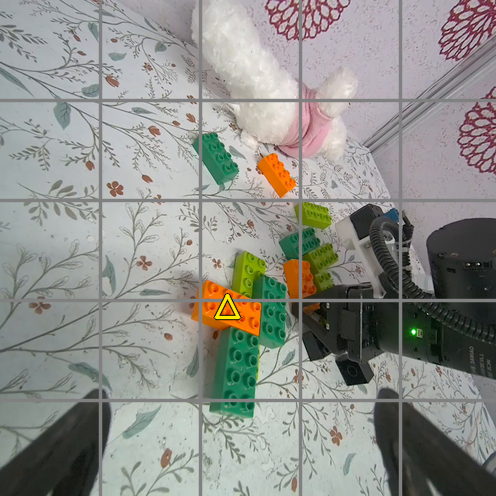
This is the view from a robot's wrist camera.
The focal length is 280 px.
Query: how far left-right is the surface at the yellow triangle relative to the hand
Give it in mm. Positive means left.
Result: 17
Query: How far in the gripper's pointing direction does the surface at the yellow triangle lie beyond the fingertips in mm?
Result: 143
